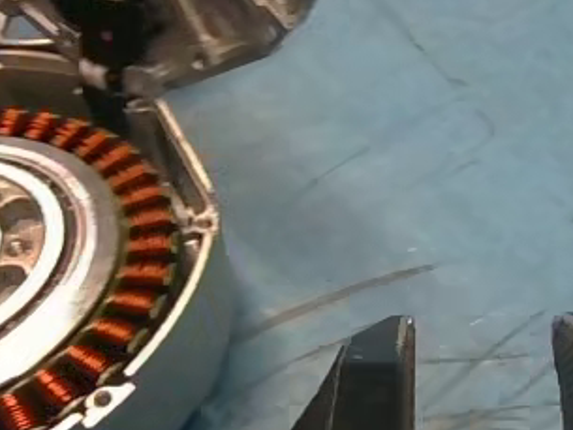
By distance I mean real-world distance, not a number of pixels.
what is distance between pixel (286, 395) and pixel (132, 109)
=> ~6.3cm
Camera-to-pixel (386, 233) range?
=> ~16.7cm
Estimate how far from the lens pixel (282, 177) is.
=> ~18.1cm
